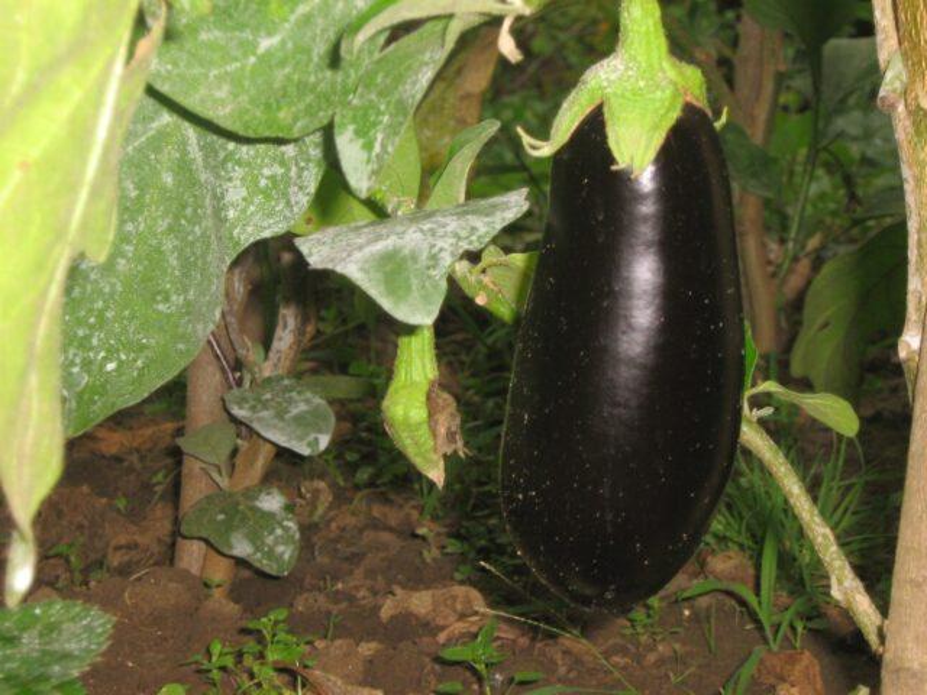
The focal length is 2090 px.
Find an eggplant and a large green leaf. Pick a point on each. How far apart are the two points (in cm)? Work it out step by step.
Eggplant: at (627, 369), depth: about 79.8 cm
Large green leaf: at (171, 254), depth: about 82.4 cm
Offset in the image plane: about 18.4 cm
Depth offset = 82.4 - 79.8 = 2.6 cm
Total distance = sqrt(offset in the image plane^2 + depth offset^2) = sqrt(18.4^2 + 2.6^2) = 18.6 cm
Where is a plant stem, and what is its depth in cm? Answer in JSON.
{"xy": [816, 535], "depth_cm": 93.1}
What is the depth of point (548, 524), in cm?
84.8
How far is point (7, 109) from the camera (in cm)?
57.0
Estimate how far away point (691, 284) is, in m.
0.80
